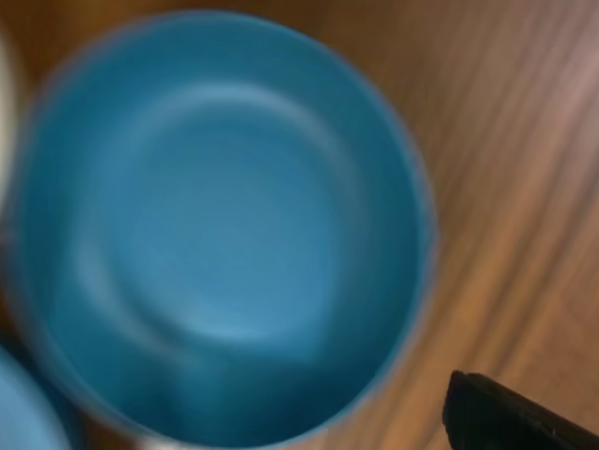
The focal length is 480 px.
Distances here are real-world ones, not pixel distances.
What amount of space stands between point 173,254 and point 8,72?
0.482ft

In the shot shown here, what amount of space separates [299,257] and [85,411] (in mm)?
166

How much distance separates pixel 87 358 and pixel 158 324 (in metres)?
0.042

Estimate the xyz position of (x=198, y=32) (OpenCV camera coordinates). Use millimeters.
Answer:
(-47, -89, 213)

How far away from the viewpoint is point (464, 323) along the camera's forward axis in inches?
9.71

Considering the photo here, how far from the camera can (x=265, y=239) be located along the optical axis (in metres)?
0.251

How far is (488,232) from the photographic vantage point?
0.240 meters

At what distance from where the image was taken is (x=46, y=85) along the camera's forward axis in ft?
0.834

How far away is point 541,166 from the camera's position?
234 mm

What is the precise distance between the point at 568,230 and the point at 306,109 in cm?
13.3

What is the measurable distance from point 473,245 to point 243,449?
145 mm

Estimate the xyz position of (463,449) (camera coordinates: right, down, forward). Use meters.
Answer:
(0.030, 0.042, 0.095)

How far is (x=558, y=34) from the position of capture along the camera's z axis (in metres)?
0.226

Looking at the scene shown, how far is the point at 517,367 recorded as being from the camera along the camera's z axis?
9.72 inches

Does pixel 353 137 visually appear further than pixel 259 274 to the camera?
No

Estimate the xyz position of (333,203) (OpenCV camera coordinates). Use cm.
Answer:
(1.6, -1.1, 24.4)

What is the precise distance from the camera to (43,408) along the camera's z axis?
0.266m

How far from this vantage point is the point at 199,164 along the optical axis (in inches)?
9.80

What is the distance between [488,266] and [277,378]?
0.389 ft

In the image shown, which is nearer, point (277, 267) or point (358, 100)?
point (358, 100)

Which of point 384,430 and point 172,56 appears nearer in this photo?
point 172,56
